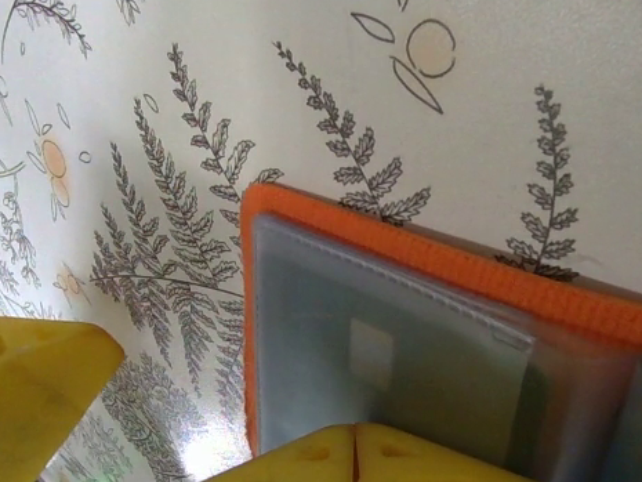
please estimate depth for point 256,86
A. 183 mm
B. 48 mm
C. 359 mm
D. 93 mm
D
What's the depth of point 327,316 in this frame?
A. 65 mm
B. 93 mm
C. 45 mm
D. 133 mm
B
Compute the depth of point 380,435 in camera coordinates.
A. 56 mm
B. 82 mm
C. 39 mm
D. 120 mm
B
How far away from the viewer does point 116,260 sit?
A. 152 mm
B. 248 mm
A
Report the point-to-point distance between point 216,167 and point 380,435.
A. 60 mm
B. 28 mm
A
